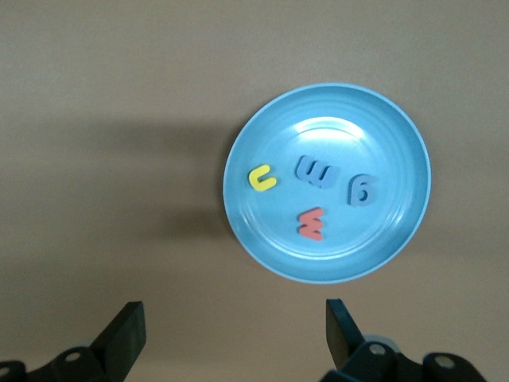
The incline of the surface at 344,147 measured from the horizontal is 0 deg.
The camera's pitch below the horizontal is 76 deg.
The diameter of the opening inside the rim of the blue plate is 188 millimetres.
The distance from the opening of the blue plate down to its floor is 21 millimetres.
